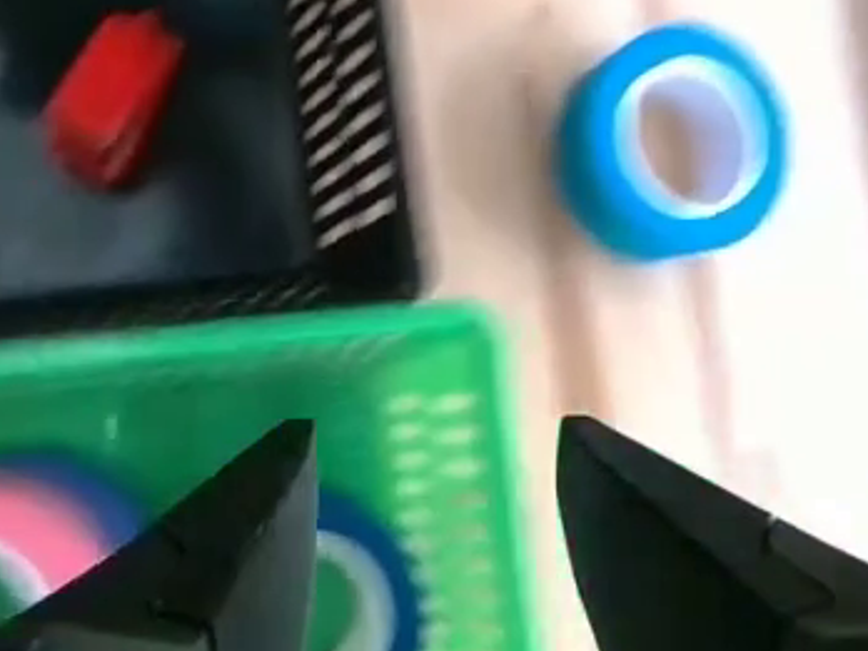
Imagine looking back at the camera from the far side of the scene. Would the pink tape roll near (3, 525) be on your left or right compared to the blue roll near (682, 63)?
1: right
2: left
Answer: 1: right
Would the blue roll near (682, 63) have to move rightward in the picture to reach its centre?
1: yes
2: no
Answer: 2: no
